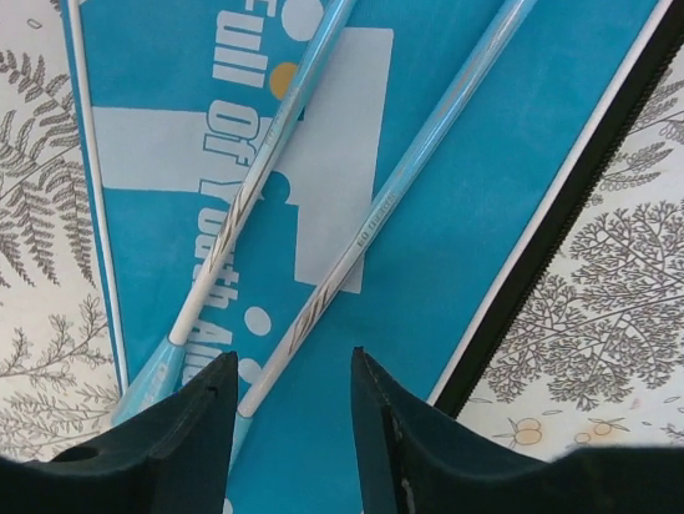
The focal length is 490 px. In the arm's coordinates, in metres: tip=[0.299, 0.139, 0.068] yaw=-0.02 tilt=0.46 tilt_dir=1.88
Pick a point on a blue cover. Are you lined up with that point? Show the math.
Blue cover: at (180, 131)
Where the gripper would land: (307, 322)
Offset right in the image ≈ -0.046 m
Offset up in the image ≈ 0.063 m
Image right, in the arm's axes = (cos(yaw), sin(yaw)) = (cos(-0.02), sin(-0.02)) = (1.000, -0.020)
Image up, in the arm's axes = (-sin(yaw), cos(yaw)) = (0.020, 1.000)
Move = offset right × image right + offset up × image up = -0.046 × (1.000, -0.020) + 0.063 × (0.020, 1.000) = (-0.045, 0.064) m
New position = tip + move = (0.299, 0.139) + (-0.045, 0.064) = (0.254, 0.203) m
Length of the move = √((-0.045)² + 0.064²) = 0.078 m
Lined up (within 0.02 m)? 0.078 ≥ 0.02, so no
